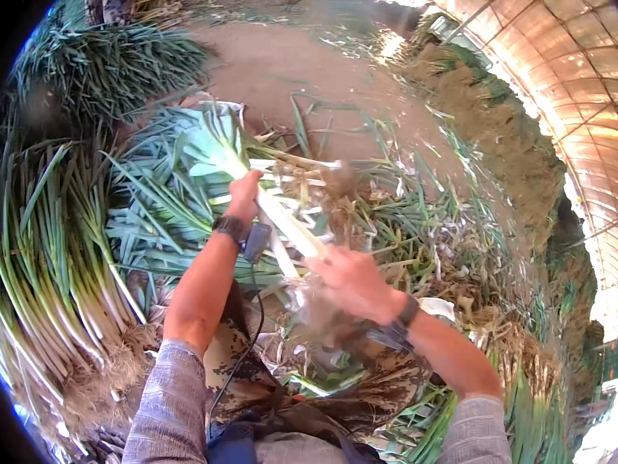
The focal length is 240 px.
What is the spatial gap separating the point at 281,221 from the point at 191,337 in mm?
256

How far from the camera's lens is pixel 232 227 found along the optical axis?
1.276 ft

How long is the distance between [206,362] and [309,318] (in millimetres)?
578

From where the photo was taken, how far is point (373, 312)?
0.327m

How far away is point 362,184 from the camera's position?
4.253 ft

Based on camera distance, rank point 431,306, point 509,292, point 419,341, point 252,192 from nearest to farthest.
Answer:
point 419,341 < point 252,192 < point 431,306 < point 509,292

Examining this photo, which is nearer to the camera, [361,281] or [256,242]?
[361,281]

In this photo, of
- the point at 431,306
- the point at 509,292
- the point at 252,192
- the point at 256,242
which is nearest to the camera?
the point at 256,242

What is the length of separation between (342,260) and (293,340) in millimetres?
628

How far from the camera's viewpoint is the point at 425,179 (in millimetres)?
1574

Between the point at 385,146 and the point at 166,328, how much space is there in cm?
163.5

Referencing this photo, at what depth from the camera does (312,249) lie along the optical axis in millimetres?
391

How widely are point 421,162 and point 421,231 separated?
2.045 feet

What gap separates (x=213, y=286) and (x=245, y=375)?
21.7 cm

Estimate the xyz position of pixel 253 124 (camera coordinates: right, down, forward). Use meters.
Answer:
(-0.305, -0.570, 1.148)

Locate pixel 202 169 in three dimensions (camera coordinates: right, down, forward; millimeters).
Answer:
(-306, -176, 610)

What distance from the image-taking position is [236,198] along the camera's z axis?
0.426m

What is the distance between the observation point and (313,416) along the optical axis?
1.188 feet

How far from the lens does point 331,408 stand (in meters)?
0.446

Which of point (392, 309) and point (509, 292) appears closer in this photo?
point (392, 309)

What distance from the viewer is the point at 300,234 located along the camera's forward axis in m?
0.406

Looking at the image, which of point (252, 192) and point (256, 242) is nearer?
point (256, 242)

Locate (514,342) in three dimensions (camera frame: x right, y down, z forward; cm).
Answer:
(87.5, 48.3, 64.9)
